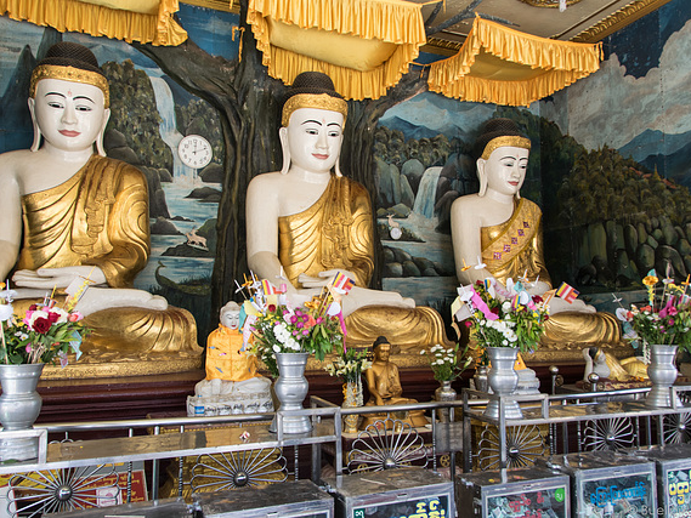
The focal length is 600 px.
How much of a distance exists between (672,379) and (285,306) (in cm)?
201

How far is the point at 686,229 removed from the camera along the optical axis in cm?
539

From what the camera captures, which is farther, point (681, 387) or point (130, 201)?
point (130, 201)

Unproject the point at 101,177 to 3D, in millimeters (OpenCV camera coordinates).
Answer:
(-2053, -684, 5040)

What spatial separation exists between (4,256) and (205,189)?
1.89 m

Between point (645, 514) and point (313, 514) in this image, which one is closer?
point (313, 514)

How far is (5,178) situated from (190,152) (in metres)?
1.63

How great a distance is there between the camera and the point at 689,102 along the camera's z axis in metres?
5.45

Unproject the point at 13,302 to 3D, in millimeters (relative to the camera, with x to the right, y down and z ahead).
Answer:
(-2298, 303, 4145)

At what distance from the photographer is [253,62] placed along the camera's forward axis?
5.70 metres

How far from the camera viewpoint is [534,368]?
502 cm

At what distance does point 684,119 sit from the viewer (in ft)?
18.0

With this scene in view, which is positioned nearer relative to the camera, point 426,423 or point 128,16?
point 426,423

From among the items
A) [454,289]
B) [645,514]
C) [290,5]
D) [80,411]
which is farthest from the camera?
[454,289]

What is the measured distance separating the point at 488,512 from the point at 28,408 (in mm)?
1706

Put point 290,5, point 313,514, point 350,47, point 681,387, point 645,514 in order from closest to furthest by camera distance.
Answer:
point 313,514 → point 645,514 → point 681,387 → point 290,5 → point 350,47

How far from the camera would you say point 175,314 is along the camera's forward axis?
4470mm

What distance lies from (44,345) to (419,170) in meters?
5.20

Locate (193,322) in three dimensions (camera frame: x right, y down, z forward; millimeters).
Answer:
(-1148, 477, 4542)

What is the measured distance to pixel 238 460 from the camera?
117 inches

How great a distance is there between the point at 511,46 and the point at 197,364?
12.9ft

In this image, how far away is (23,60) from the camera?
17.4ft

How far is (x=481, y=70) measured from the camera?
654cm
